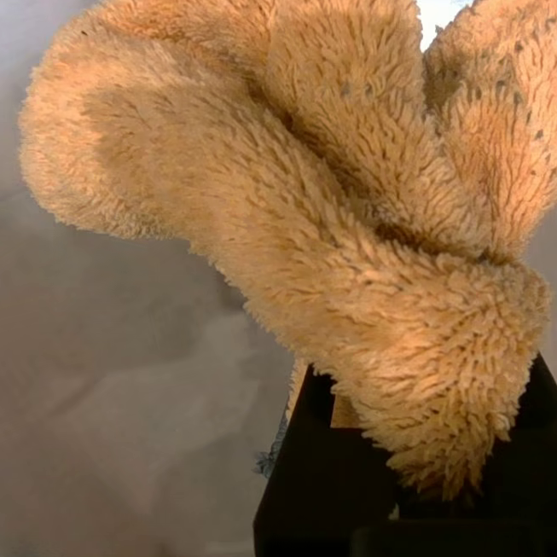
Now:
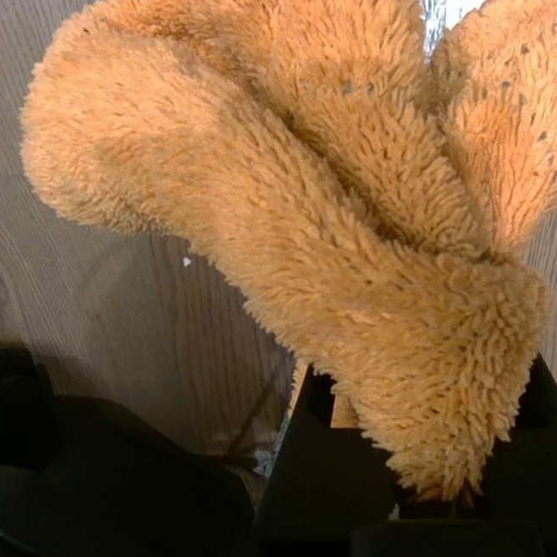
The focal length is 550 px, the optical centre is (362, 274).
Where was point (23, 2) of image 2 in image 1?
out of view
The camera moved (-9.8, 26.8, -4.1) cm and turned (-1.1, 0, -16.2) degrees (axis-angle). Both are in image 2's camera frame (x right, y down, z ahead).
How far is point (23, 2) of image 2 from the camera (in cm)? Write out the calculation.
In image 1: out of view, so can't triangulate
Estimated depth ~ 39.0 cm
